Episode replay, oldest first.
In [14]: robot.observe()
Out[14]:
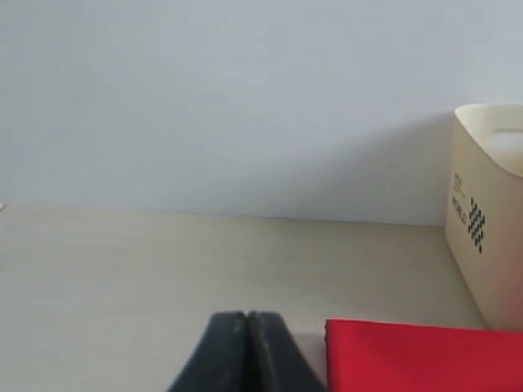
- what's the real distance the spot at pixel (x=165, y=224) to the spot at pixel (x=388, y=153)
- 25.0 cm
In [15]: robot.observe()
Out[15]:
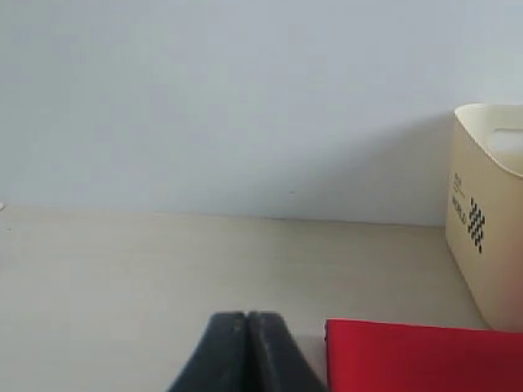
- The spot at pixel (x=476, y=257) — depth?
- 51.2 cm
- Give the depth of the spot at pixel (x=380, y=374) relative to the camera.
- 41.3 cm
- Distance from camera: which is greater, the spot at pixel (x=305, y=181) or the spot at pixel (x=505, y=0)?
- The spot at pixel (x=305, y=181)
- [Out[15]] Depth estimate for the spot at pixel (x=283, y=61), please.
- 60.5 cm
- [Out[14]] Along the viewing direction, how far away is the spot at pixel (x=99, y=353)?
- 45.3 cm
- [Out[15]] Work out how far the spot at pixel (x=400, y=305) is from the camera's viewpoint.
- 52.6 cm
